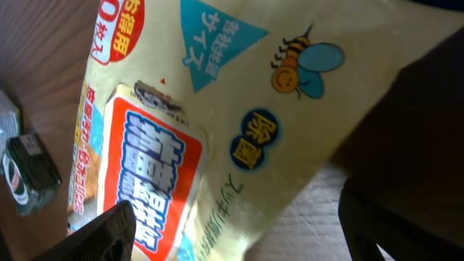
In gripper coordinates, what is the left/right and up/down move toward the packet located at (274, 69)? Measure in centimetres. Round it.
Right by 2 centimetres, up by 5 centimetres

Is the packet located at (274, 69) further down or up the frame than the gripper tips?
Up

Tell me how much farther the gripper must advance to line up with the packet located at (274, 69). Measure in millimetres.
Roughly 22 millimetres

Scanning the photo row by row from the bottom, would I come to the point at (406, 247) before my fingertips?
Yes

